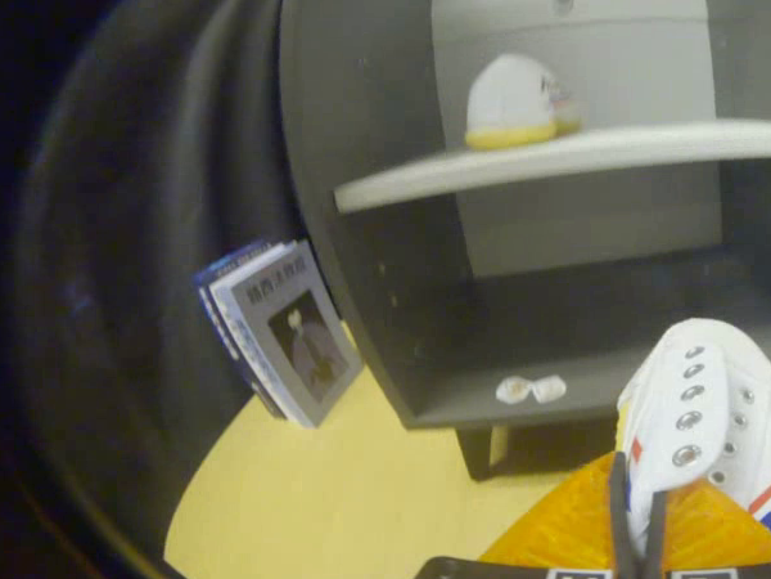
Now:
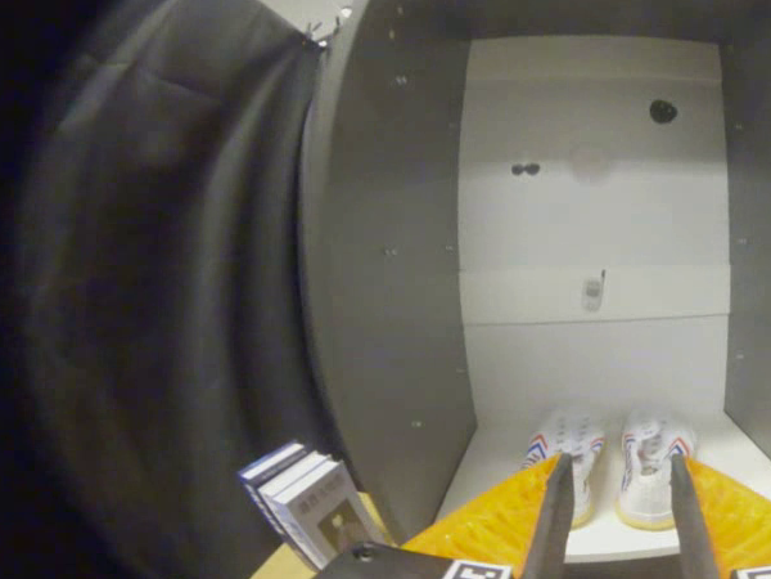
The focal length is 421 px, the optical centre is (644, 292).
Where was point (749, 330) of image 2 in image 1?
[727, 19]
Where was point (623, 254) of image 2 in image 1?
out of view
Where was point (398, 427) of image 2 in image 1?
[351, 54]
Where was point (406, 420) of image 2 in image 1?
[361, 56]
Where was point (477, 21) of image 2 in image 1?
out of view
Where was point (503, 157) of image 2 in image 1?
out of view
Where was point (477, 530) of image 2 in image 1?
on the gripper
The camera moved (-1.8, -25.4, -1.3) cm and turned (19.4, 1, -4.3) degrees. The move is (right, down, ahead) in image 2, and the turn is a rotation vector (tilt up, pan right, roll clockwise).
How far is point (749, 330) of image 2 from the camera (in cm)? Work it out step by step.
Same point in image 1: (727, 19)
Lens distortion: too large to triangulate
Estimated depth ≈ 48.7 cm
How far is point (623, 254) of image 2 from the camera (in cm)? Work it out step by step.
Same point in image 1: out of view, so can't triangulate
Estimated depth ≈ 52.7 cm
